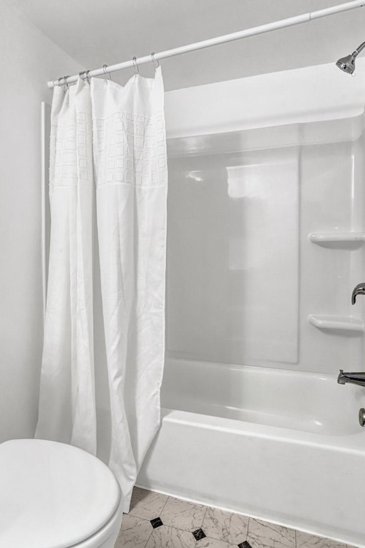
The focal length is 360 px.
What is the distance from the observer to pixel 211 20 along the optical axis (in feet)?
5.27

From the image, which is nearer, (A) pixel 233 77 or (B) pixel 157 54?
(B) pixel 157 54

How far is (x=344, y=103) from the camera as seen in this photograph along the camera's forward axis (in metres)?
1.82

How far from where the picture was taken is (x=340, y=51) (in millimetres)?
1796

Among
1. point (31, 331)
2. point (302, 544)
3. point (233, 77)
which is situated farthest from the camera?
point (233, 77)

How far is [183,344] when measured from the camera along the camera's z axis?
248 centimetres

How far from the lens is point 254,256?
88.5 inches

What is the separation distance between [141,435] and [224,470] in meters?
0.37

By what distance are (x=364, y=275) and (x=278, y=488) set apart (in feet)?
3.91

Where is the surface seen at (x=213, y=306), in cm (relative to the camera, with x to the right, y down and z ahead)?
(20, 21, 240)

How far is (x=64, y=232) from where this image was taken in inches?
64.1

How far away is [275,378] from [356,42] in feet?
5.99

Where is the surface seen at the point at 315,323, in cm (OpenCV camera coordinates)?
(76, 29, 210)

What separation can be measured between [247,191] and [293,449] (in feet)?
4.76

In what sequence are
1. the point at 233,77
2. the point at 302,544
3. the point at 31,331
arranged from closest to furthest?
the point at 302,544 → the point at 31,331 → the point at 233,77

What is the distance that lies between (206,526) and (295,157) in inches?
74.4

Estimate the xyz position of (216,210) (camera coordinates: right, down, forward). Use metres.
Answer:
(0.22, -0.41, 2.33)

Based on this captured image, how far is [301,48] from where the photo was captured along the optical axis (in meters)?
1.78

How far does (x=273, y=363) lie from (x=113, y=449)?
109 centimetres

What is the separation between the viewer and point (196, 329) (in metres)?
2.45

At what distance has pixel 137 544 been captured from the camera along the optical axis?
4.54 feet

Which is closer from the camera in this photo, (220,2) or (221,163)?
(220,2)
